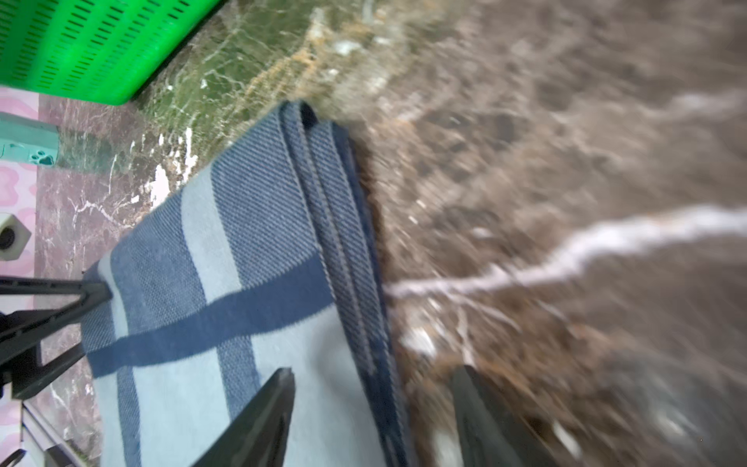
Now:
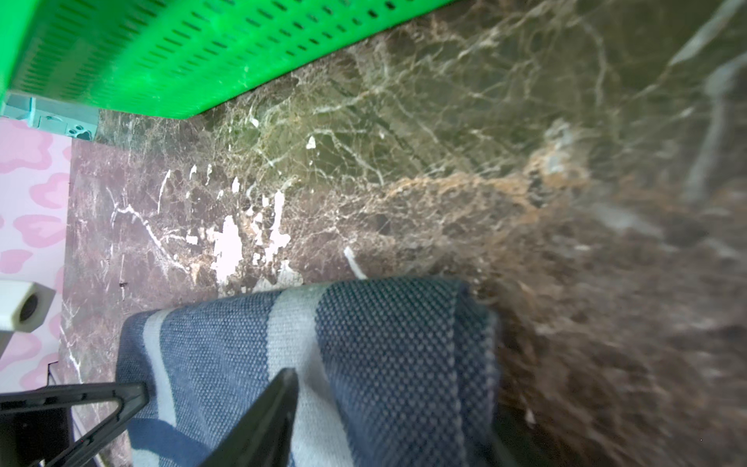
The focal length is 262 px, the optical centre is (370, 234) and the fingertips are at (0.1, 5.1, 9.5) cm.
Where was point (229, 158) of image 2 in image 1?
[156, 122]
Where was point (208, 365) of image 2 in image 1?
[144, 255]
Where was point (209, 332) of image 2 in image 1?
[144, 229]
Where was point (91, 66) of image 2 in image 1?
[30, 40]
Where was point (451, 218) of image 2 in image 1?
[278, 89]
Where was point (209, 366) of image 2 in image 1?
[145, 256]
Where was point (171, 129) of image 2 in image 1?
[115, 122]
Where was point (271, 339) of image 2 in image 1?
[184, 207]
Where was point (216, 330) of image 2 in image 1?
[149, 225]
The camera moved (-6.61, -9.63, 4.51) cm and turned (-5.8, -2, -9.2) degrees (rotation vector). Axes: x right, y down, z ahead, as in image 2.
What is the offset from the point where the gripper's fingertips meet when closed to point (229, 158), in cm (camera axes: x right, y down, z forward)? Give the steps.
Same point in image 1: (156, 122)
Lens distortion: small
With the camera's turn undone = (156, 122) rotated by (5.8, 2, 9.2) degrees = (182, 59)
Disparity in y = 59 - 158 = -99 px
Pixels from centre = 59 - 234 = -175 px
Depth = (focal length * move down - pixels from centre * move ahead) / disparity = (262 * (-9.63) - (-175) * 4.51) / (-99) = (-2523.06 - (-789.25)) / (-99) = -1733.81 / (-99) = 17.5 cm
Right of the camera: about -9.4 cm
Down from the camera: about -4.8 cm
From the fingertips = (right, down, depth) - fingertips = (-9.4, -4.8, 17.5) - (0.1, 5.1, 9.5) = (-9.5, -9.9, 8.0) cm
Would closing now pinch that exact spot? no
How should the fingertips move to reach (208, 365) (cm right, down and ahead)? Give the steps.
Same point in image 1: (144, 255)
Lens distortion: small
With the camera's turn undone = (144, 255) rotated by (5.8, 2, 9.2) degrees = (160, 194)
Disparity in y = 194 - 365 = -171 px
Pixels from centre = 194 - 234 = -40 px
Depth = (focal length * move down - pixels from centre * move ahead) / disparity = (262 * (-9.63) - (-40) * 4.51) / (-171) = (-2523.06 - (-180.4)) / (-171) = -2342.66 / (-171) = 13.7 cm
Right of the camera: about -8.5 cm
Down from the camera: about 6.4 cm
From the fingertips = (right, down, depth) - fingertips = (-8.5, 6.4, 13.7) - (0.1, 5.1, 9.5) = (-8.6, 1.3, 4.2) cm
Would closing now pinch that exact spot? no
